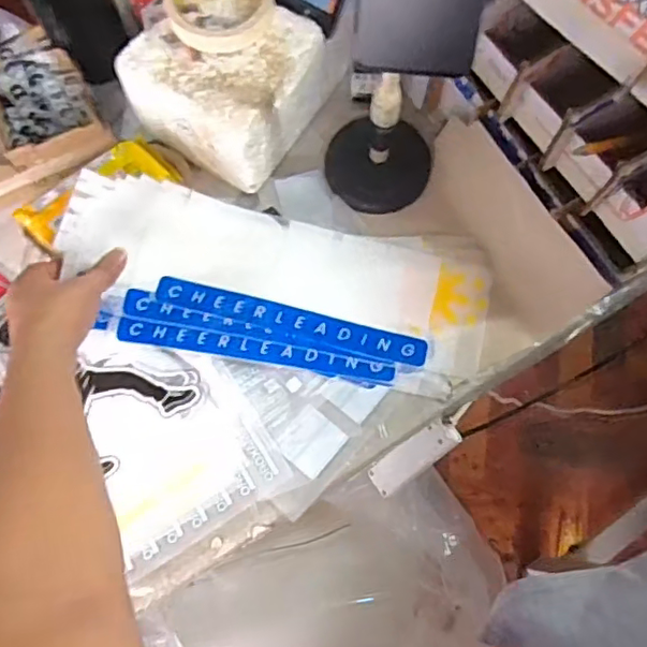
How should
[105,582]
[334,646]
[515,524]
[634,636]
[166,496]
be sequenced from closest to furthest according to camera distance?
[105,582]
[634,636]
[166,496]
[334,646]
[515,524]

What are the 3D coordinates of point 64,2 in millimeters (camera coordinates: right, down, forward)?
(-232, -288, 567)

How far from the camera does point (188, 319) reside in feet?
1.963

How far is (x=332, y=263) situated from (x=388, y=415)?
0.530 feet

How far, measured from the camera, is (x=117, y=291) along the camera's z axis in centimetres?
59.9

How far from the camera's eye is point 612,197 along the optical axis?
1.693ft

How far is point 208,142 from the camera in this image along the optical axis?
0.591 metres

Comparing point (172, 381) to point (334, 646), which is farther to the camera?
point (334, 646)

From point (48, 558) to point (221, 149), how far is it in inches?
15.70

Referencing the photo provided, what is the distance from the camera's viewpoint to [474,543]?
83.4cm

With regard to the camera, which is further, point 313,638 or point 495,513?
point 495,513

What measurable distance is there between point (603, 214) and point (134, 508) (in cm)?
48.3

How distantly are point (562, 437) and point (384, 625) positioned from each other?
0.670 meters

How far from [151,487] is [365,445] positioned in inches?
7.69

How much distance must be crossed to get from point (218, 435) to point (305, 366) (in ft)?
0.334

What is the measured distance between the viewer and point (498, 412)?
1397 millimetres

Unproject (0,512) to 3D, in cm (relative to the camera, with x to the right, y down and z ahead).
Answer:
(-16.5, 9.6, 31.8)

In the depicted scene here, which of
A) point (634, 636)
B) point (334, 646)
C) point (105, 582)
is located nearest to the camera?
point (105, 582)

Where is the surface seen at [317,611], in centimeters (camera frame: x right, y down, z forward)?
(-0.9, 40.2, 87.0)

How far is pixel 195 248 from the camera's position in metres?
0.617

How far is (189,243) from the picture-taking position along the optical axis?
614mm

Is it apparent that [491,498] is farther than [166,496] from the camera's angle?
Yes

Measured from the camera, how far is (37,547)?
0.307 m
